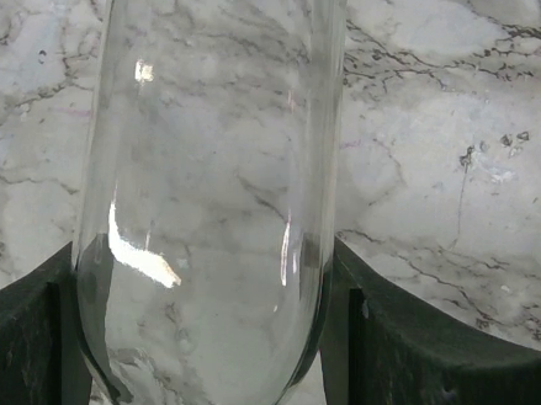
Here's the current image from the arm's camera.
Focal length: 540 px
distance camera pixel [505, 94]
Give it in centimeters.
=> Roughly 22.6 centimeters.
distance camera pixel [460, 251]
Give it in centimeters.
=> Roughly 23.5 centimeters.
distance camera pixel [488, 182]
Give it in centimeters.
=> Roughly 23.1 centimeters.
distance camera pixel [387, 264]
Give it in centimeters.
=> Roughly 23.8 centimeters.
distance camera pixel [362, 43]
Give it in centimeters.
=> Roughly 22.7 centimeters.
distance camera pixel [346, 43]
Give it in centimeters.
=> Roughly 22.7 centimeters.
